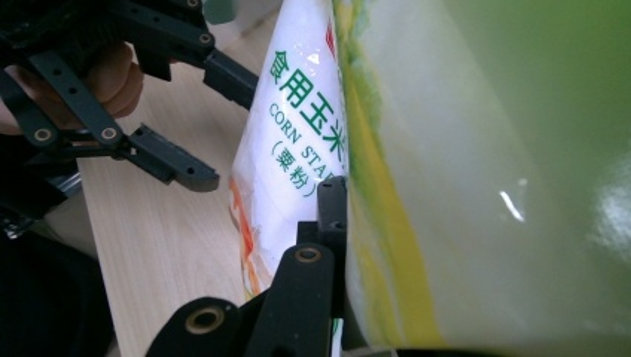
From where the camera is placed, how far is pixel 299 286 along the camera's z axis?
0.06 m

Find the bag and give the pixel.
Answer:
(462, 162)

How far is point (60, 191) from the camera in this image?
1.452 ft

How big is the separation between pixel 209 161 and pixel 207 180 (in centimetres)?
11.7

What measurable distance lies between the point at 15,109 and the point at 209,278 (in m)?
0.13

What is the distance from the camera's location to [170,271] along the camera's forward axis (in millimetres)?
221

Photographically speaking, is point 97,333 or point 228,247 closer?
point 228,247

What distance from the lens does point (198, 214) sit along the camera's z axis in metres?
0.23

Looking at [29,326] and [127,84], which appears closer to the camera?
[127,84]

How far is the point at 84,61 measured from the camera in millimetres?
161

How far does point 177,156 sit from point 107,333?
0.25 meters

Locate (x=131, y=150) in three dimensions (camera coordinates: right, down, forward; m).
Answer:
(-0.080, -0.012, 0.141)

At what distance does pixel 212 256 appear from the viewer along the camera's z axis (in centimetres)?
21.6

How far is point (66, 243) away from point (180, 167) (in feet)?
1.16

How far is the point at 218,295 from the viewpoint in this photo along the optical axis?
0.20m

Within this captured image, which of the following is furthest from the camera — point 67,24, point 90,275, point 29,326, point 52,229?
point 52,229

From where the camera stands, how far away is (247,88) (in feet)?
0.54

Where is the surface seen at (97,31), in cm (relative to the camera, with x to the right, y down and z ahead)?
(-10.4, -7.0, 15.4)
